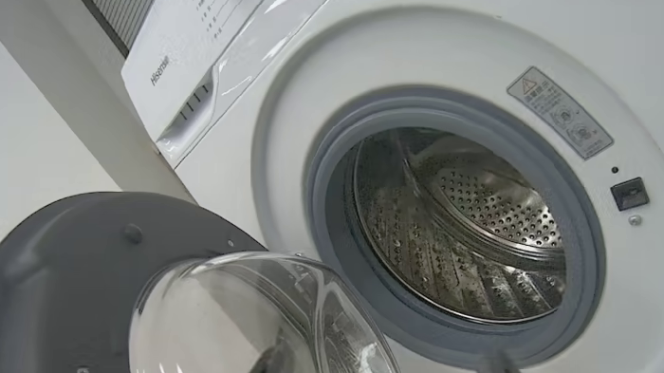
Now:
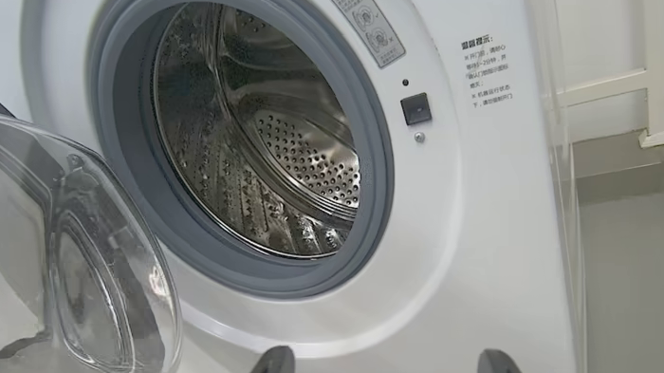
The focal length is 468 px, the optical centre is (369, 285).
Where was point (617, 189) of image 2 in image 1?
out of view
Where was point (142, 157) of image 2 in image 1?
[352, 249]
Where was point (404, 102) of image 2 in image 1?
[614, 188]
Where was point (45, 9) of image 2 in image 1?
[268, 148]
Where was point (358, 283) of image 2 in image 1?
[571, 355]
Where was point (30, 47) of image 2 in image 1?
[259, 178]
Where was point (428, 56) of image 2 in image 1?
[642, 145]
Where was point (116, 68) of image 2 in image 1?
[327, 185]
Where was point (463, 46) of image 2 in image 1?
out of view
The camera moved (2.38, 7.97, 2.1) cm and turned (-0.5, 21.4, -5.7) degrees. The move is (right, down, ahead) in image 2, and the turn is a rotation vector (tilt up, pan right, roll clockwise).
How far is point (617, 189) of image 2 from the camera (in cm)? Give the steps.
Same point in image 1: out of view, so can't triangulate
Depth ≈ 100.8 cm
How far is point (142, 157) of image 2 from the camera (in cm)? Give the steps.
Same point in image 1: (352, 249)
Lens distortion: small
Without the rotation = (352, 249) rotated by (0.5, -21.4, 5.7) degrees = (170, 231)
Disparity in y = 231 - 157 = 74 px
Pixels from centre = 231 - 285 = -54 px
Depth = (focal length × move down - pixels from centre × move ahead) / disparity = (468 × 7.97 - (-54) × 2.1) / 74 = (3729.96 - (-113.4)) / 74 = 3843.36 / 74 = 51.9 cm
